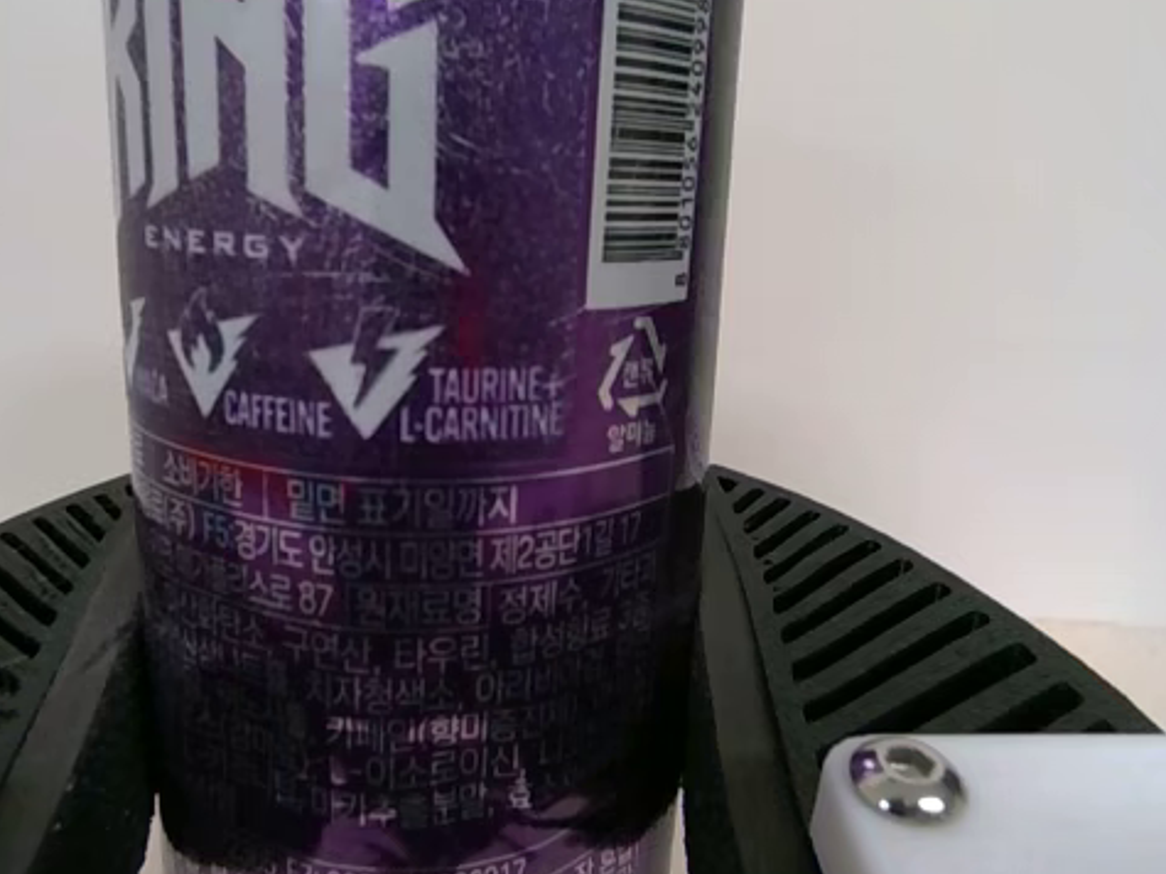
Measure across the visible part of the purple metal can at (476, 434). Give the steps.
Actual size ≈ 5.4 cm
Opposite edges: (133, 434), (705, 434)
Apparent size = 705 − 133 = 572 px
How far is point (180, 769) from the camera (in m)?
0.092
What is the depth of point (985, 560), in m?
0.252
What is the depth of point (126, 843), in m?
0.090
